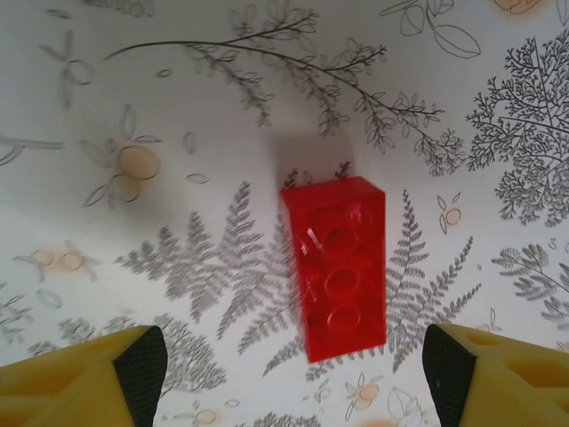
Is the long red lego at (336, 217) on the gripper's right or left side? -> Right, judging by the image.
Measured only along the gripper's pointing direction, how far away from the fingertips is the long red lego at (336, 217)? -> The long red lego at (336, 217): 1.1 in.
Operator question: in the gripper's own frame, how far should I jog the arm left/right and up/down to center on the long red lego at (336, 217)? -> The gripper should go 0.5 in to the right and 0.9 in up.
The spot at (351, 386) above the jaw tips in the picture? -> No.
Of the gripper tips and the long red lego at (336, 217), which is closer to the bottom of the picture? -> The gripper tips are nearer the bottom of the picture than the long red lego at (336, 217).
